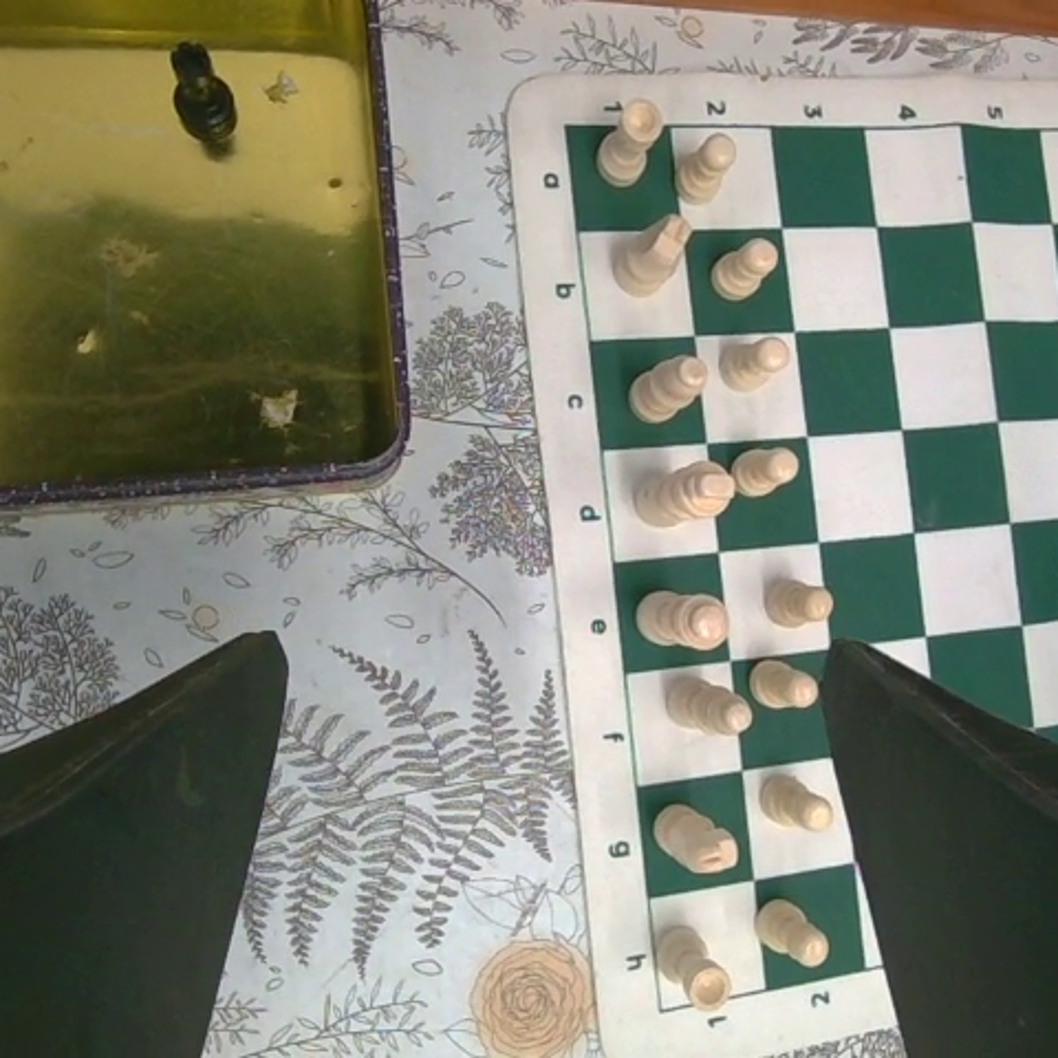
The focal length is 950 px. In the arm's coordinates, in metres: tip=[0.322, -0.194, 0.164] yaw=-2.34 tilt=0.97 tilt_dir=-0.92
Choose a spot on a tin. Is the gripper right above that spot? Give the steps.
Tin: at (29, 287)
Spot straight below the gripper: (454, 634)
Error right in the picture: about -0.128 m
Error up in the picture: about 0.103 m
Picture right, in the arm's axes = (cos(yaw), sin(yaw)) = (cos(-2.34), sin(-2.34)) = (-0.696, -0.718)
Picture up, in the arm's axes = (-sin(yaw), cos(yaw)) = (0.718, -0.696)
Move = error right * picture right + error up * picture up = -0.128 * (-0.696, -0.718) + 0.103 * (0.718, -0.696) = (0.163, 0.020) m
Goal = tip + move = (0.322, -0.194) + (0.163, 0.020) = (0.485, -0.174) m
Length of the move = sqrt(0.163^2 + 0.020^2) = 0.164 m
Lined up (within 0.02 m)? 0.164 >= 0.02, so no
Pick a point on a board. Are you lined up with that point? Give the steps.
Board: at (955, 177)
Spot straight below the gripper: (454, 634)
Error right in the picture: about 0.180 m
Error up in the picture: about 0.168 m
Picture right, in the arm's axes = (cos(yaw), sin(yaw)) = (cos(-2.34), sin(-2.34)) = (-0.696, -0.718)
Picture up, in the arm's axes = (-sin(yaw), cos(yaw)) = (0.718, -0.696)
Move = error right * picture right + error up * picture up = 0.180 * (-0.696, -0.718) + 0.168 * (0.718, -0.696) = (-0.005, -0.246) m
Goal = tip + move = (0.322, -0.194) + (-0.005, -0.246) = (0.317, -0.440) m
Length of the move = sqrt((-0.005)^2 + (-0.246)^2) = 0.246 m
Lined up (within 0.02 m)? 0.246 >= 0.02, so no
